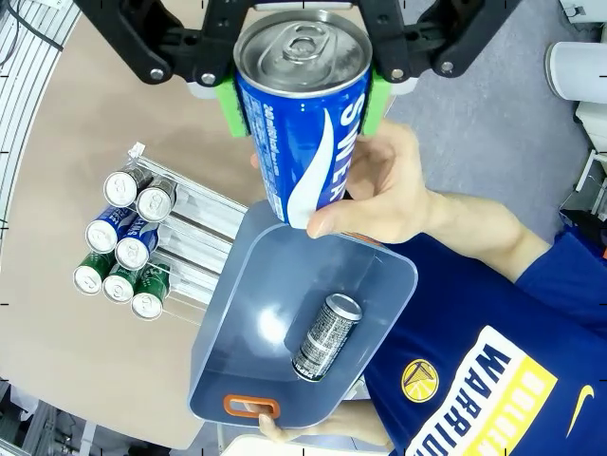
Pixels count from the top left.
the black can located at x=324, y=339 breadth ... 5.2 centimetres.
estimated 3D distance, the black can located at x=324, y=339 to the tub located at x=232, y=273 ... 17.8 centimetres.
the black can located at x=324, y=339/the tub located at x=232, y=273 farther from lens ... The black can.
